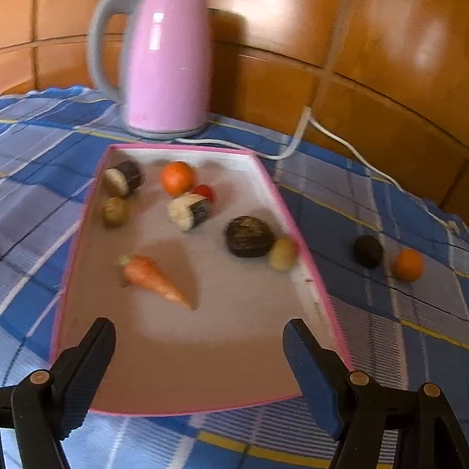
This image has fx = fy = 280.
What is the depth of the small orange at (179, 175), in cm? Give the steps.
True size ≈ 3.8 cm
Edges: (162, 186), (193, 168)
Size in the image = √((193 - 162)² + (186 - 168)²) = 36 px
Distance from the camera = focal length · true size / size in the image = 280 · 3.8 / 36 = 29.6 cm
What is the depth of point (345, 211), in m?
0.35
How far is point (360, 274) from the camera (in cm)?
27.2
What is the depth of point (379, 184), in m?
0.43
